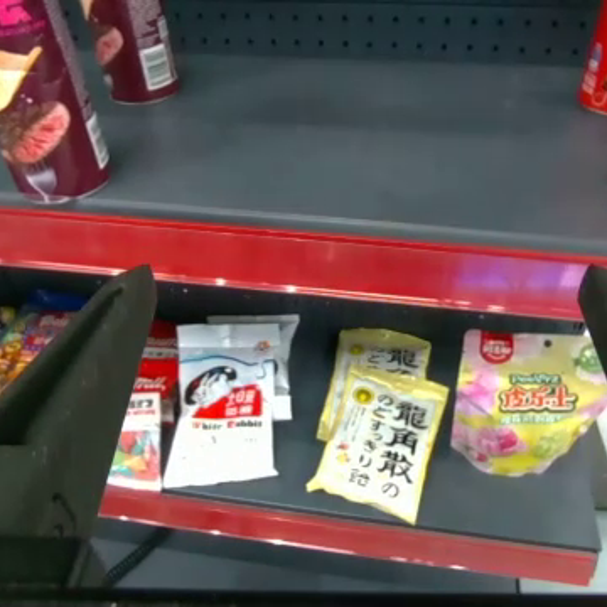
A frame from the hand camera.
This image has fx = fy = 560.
1. how wide would u say the packets at pixel [385, 420] is
It measures about 122 millimeters.
2. Find the distance between the packets at pixel [385, 420] and the camera.
The packets at pixel [385, 420] sits about 728 millimeters away.
